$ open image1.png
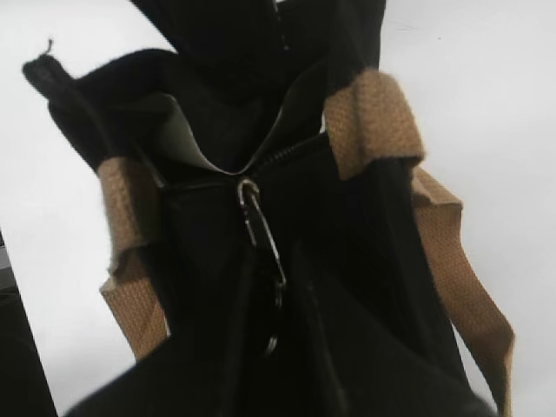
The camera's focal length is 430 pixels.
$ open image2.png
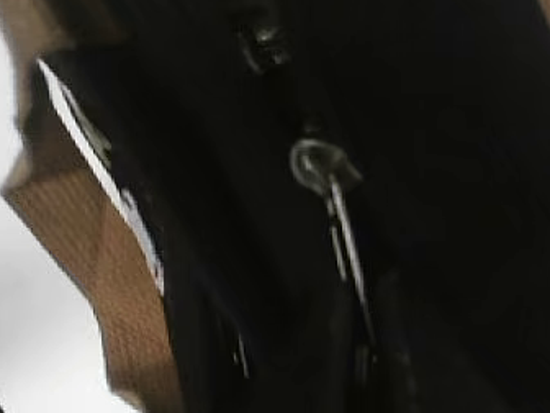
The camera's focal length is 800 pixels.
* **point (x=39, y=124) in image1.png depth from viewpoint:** 34.5 centimetres
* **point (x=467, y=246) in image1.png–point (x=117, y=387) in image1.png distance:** 31.4 centimetres
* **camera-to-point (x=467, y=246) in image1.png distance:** 32.7 centimetres
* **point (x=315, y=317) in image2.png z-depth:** 10.4 centimetres
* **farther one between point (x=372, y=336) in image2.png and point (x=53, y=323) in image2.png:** point (x=53, y=323) in image2.png
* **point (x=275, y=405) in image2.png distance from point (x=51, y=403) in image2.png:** 30.0 centimetres
